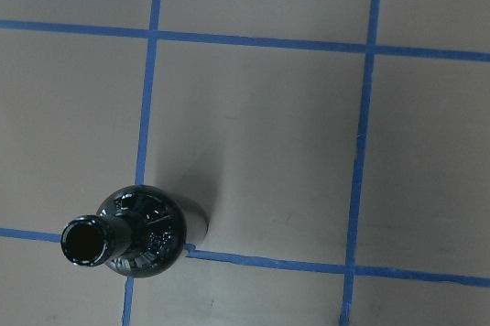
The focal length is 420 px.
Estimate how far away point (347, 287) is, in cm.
46.3
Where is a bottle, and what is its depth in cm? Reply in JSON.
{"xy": [137, 233], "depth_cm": 28.1}
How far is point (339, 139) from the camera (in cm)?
46.1
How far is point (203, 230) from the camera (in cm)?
46.2
